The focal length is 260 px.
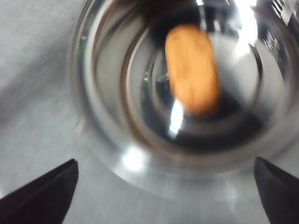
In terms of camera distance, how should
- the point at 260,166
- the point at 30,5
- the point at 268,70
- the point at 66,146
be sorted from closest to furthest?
the point at 260,166 → the point at 268,70 → the point at 66,146 → the point at 30,5

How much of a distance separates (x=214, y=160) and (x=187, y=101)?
73mm

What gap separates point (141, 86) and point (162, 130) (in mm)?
58

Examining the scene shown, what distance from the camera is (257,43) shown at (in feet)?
0.922

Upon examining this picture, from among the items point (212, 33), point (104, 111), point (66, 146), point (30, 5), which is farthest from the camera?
point (30, 5)

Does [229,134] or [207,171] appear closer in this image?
[207,171]

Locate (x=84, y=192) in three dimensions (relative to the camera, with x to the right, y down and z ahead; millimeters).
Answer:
(-87, 108, 364)

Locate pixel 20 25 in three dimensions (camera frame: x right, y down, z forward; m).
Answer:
(-0.221, -0.149, 0.466)

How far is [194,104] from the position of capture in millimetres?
259

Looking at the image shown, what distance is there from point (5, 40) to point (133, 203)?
35.4 cm

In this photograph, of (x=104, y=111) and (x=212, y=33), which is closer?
(x=104, y=111)

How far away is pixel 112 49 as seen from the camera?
28.0 centimetres

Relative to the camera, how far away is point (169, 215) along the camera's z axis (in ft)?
1.058

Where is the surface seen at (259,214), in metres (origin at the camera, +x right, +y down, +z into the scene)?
(0.123, 0.115, 0.292)

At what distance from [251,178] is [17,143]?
0.355 m

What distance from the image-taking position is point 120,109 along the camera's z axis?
10.70 inches

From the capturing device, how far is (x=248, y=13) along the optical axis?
0.266 m

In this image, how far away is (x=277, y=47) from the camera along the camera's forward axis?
0.255 metres

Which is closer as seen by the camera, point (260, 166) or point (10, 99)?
point (260, 166)

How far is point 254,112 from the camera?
285 mm

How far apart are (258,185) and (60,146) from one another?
12.82 inches

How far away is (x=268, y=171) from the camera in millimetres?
107

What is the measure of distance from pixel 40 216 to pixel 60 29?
15.66 inches
